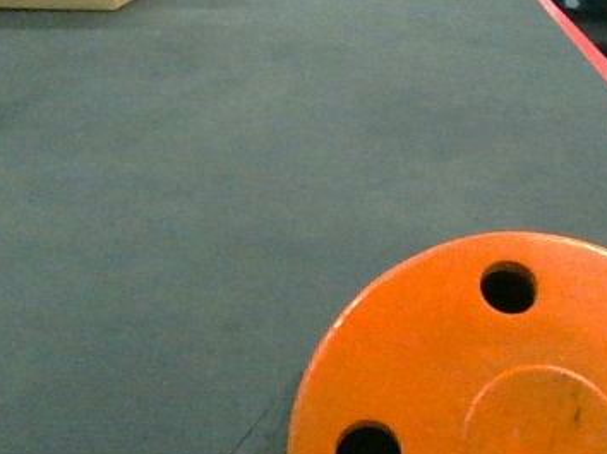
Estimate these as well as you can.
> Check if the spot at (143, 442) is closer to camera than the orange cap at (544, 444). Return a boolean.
False
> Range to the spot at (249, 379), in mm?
Approx. 421 mm
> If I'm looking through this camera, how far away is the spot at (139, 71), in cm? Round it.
Approx. 96 cm
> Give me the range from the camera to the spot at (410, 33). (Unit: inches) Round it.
Approx. 43 in
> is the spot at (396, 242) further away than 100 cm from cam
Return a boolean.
False
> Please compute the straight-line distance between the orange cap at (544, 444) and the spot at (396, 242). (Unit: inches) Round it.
Approx. 19 in
